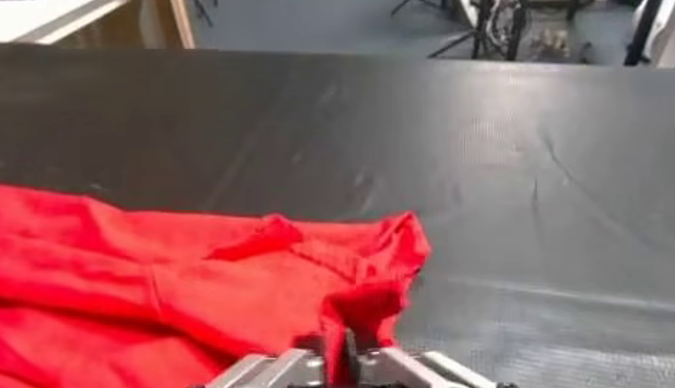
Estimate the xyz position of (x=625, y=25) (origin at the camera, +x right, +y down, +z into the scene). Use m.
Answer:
(1.659, -0.967, 2.879)

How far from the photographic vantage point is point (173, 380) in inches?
9.54

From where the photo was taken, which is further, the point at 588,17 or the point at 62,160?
the point at 588,17

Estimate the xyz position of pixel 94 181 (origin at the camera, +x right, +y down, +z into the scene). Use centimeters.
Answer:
(-21.4, -1.1, 40.5)

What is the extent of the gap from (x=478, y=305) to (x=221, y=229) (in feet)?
0.557

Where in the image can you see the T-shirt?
[65, 302]

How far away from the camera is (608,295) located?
0.946ft

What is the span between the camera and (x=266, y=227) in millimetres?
298

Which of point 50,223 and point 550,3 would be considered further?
point 550,3

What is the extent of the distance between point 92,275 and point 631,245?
1.127ft

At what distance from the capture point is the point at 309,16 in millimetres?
3284

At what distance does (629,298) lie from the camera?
0.286 meters

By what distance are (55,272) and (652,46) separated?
8.886 feet

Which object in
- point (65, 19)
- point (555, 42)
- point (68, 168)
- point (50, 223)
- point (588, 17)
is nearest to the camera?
point (50, 223)

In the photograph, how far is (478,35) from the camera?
2.184 m

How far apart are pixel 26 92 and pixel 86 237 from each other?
1.176ft

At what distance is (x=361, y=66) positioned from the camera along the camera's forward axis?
0.567 meters

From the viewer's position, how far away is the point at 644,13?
198.3cm
